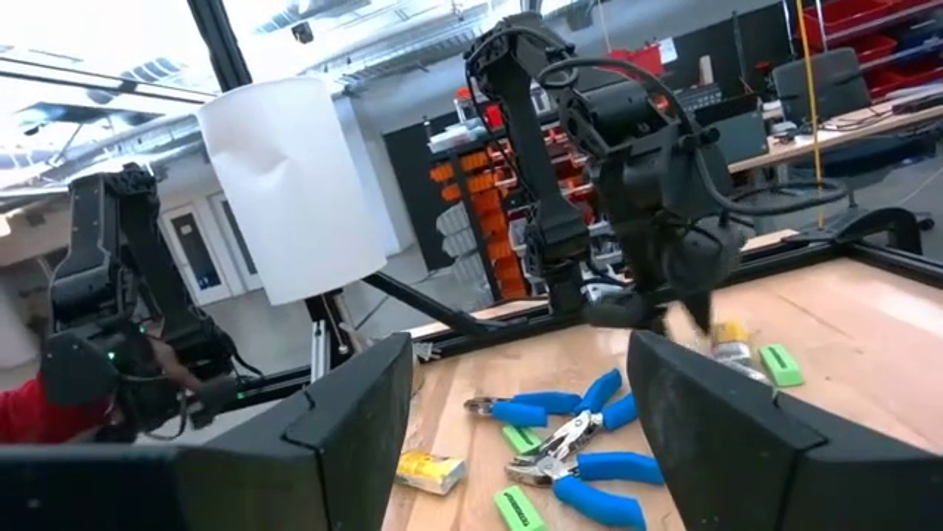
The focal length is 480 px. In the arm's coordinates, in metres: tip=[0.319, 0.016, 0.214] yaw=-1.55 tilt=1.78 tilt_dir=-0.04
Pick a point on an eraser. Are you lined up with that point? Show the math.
Eraser: pixel (519, 509)
Going straight down, the gripper lands: below the image
Offset right in the image ≈ -0.035 m
Offset up in the image ≈ 0.218 m
Image right, in the arm's axes = (cos(yaw), sin(yaw)) = (cos(-1.55), sin(-1.55)) = (0.021, -1.000)
Image up, in the arm's axes = (-sin(yaw), cos(yaw)) = (1.000, 0.021)
Move = offset right * image right + offset up * image up = -0.035 * (0.021, -1.000) + 0.218 * (1.000, 0.021) = (0.217, 0.040) m
New position = tip + move = (0.319, 0.016) + (0.217, 0.040) = (0.536, 0.056) m
Distance to move = sqrt(0.217^2 + 0.040^2) = 0.221 m
Lined up (within 0.02 m)? 0.221 >= 0.02, so no
